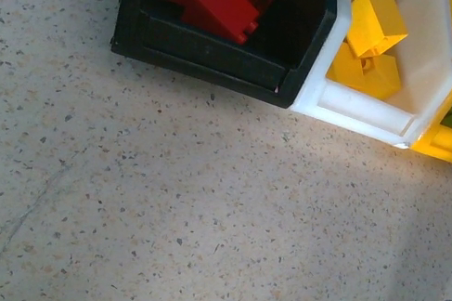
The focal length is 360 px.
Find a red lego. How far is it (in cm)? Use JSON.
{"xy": [216, 9], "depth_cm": 23.5}
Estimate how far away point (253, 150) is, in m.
0.27
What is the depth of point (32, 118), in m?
0.20
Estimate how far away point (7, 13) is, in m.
0.20
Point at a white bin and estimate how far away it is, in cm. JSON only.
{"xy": [396, 121], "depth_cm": 29.1}
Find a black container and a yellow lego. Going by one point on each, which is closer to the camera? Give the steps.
Black container: at (266, 68), depth ≈ 23.5 cm
Yellow lego: at (378, 28), depth ≈ 26.6 cm
Depths: 23.5 < 26.6
Closer to the camera: black container
